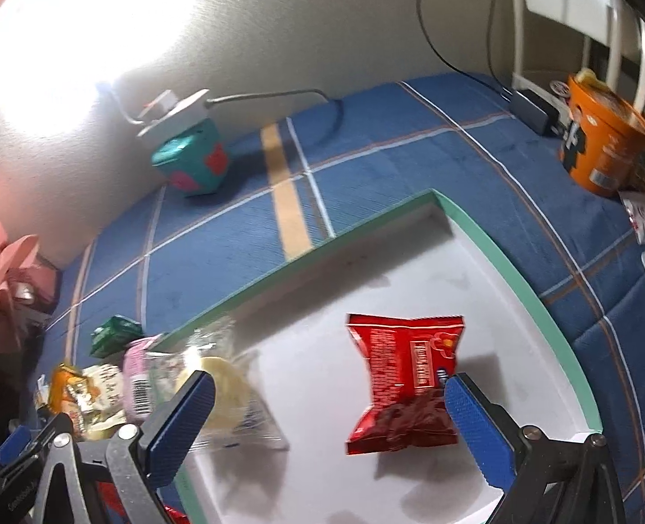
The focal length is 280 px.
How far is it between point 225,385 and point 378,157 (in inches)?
10.58

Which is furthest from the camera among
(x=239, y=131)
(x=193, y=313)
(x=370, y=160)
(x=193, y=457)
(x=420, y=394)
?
(x=239, y=131)

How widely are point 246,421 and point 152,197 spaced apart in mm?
408

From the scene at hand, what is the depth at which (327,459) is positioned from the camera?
0.155m

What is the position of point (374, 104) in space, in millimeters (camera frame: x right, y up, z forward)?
(74, 235, 359)

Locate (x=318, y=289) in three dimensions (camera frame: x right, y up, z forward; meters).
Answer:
(-0.003, -0.023, 0.224)

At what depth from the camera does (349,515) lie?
12.8 cm

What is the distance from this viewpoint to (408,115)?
32.5 cm

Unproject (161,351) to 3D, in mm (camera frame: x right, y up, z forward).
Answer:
(-145, -76, 209)

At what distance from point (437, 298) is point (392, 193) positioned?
0.374 ft

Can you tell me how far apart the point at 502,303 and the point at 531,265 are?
5.0cm

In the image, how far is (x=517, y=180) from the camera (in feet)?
0.754

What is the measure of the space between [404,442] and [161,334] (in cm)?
23.6

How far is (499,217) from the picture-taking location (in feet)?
0.704

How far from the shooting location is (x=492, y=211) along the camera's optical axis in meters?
0.219

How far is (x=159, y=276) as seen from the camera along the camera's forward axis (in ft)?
0.972

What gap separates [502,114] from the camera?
292 millimetres

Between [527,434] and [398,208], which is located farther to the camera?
[398,208]

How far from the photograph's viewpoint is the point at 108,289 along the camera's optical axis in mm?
327

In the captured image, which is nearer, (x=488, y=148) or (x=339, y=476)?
(x=339, y=476)

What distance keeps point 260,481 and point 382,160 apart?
32.5cm

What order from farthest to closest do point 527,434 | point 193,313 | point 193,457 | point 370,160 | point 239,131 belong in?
point 239,131
point 370,160
point 193,313
point 193,457
point 527,434

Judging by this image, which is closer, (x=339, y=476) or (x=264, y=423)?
(x=339, y=476)
